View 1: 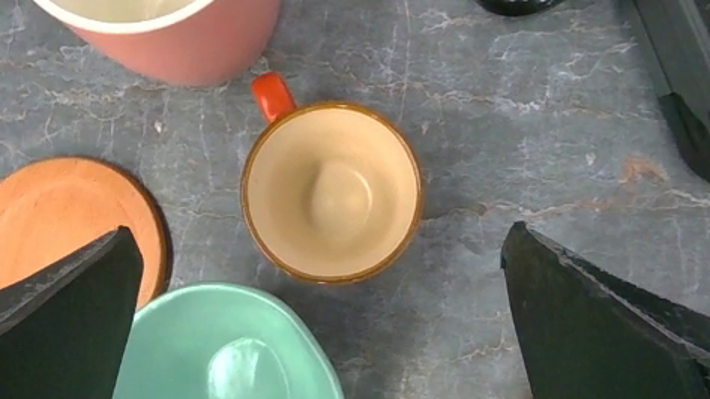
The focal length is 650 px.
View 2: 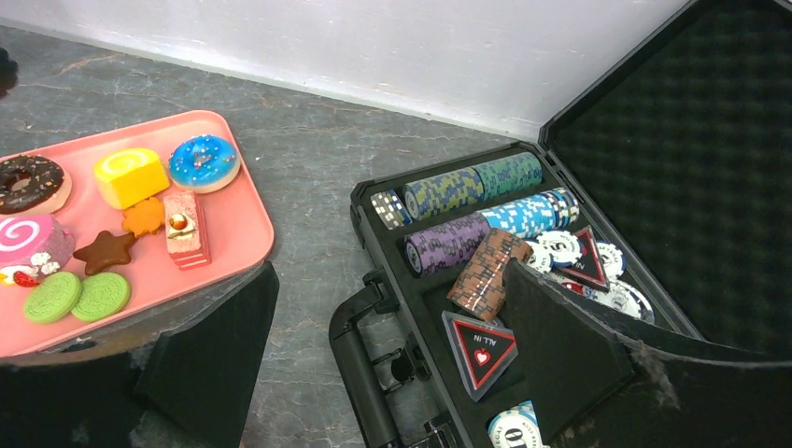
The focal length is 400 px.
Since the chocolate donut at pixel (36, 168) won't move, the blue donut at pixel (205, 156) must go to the left in the image to meet it.
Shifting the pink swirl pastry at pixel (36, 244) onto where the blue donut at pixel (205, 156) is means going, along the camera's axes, 105 millimetres to the right, 86 millimetres up and 74 millimetres forward.
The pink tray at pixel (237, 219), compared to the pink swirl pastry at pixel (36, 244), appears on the right side in the image.
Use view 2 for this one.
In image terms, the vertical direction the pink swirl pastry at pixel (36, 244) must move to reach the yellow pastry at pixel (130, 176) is up.
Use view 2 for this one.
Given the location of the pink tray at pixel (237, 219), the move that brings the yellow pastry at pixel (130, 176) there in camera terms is 89 millimetres to the right, 39 millimetres down and 30 millimetres forward.
